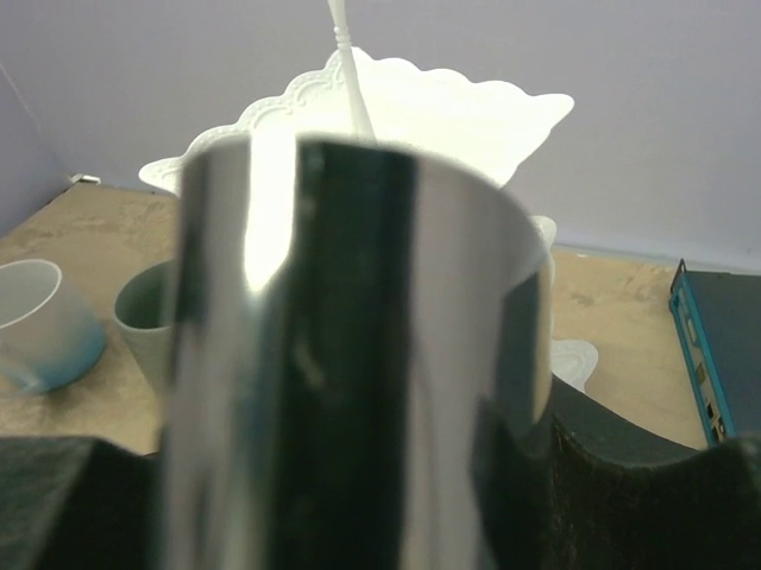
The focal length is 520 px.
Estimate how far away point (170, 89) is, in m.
0.610
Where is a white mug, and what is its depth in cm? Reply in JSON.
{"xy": [8, 297], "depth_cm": 46.2}
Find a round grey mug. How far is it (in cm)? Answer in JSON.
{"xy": [138, 311], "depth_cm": 44.4}
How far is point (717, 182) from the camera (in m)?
0.511
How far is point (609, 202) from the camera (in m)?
0.557
